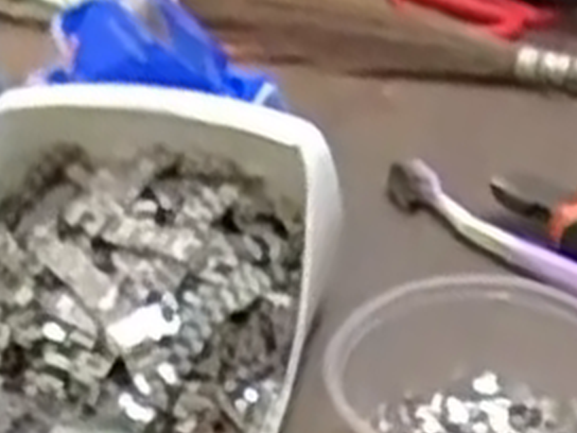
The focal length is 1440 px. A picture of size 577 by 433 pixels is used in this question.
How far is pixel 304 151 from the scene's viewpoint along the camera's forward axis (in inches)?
22.11

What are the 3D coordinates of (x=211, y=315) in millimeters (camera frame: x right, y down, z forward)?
(-28, 36, 529)

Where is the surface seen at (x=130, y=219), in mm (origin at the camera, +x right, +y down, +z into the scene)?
(-59, 1, 559)

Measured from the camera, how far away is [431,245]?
0.66 m

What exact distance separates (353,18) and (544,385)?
32.5cm

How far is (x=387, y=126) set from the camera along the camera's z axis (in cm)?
76.2

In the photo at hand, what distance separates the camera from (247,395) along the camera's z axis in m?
0.54

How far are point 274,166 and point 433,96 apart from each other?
0.691 ft

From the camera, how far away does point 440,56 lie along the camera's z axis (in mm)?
788

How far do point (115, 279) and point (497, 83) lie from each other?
31.5 cm

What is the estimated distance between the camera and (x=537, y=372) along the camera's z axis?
53.1cm

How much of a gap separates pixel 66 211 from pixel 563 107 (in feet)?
1.03

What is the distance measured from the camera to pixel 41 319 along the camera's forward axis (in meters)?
0.54

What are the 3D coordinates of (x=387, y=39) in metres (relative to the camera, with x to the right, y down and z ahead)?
(0.054, -0.097, 0.791)

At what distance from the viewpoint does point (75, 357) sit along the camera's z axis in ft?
1.75

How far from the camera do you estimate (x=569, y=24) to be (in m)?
0.84

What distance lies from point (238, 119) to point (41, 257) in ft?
0.30
